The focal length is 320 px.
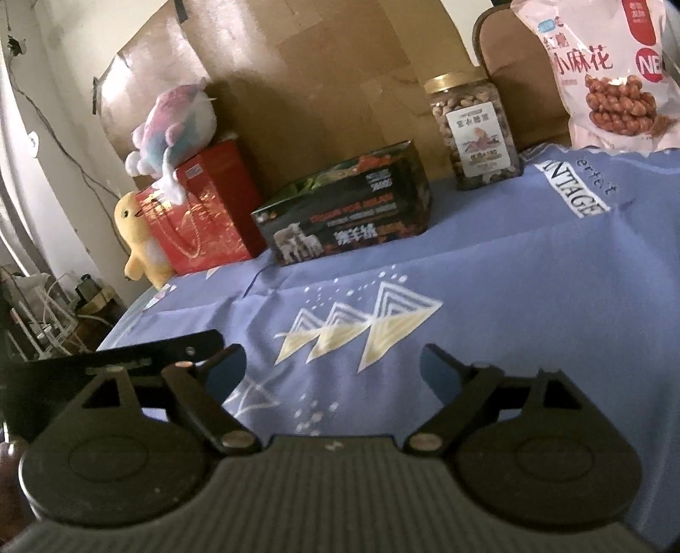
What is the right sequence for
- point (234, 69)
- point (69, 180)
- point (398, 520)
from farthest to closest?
point (69, 180), point (234, 69), point (398, 520)

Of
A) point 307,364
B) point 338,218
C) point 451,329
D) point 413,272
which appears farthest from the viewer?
point 338,218

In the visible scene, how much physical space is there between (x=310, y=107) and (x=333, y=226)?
0.795ft

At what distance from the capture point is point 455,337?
0.186 m

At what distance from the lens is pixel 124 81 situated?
486 mm

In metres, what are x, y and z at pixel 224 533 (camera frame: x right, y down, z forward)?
(-0.016, 0.037, 0.032)

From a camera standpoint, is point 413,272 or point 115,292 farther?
point 115,292

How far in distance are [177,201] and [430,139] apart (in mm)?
408

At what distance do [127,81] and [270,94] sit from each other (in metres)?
0.366

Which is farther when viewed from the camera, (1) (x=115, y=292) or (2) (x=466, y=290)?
(1) (x=115, y=292)

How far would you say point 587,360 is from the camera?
0.400 ft

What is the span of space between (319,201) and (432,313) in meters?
0.188

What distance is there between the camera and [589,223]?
0.194m

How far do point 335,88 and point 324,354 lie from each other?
40.2cm

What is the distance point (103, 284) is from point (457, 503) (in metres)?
0.901

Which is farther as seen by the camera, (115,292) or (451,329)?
(115,292)

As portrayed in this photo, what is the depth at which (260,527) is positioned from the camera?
0.034 m

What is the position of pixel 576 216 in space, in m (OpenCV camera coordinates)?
(0.213, -0.050, 0.214)

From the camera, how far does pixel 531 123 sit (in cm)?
36.0

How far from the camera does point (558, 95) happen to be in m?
0.312

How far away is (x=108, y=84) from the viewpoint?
1.627 ft

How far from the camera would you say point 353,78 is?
41.5 cm

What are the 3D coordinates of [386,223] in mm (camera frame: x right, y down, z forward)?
(56, -53, 330)
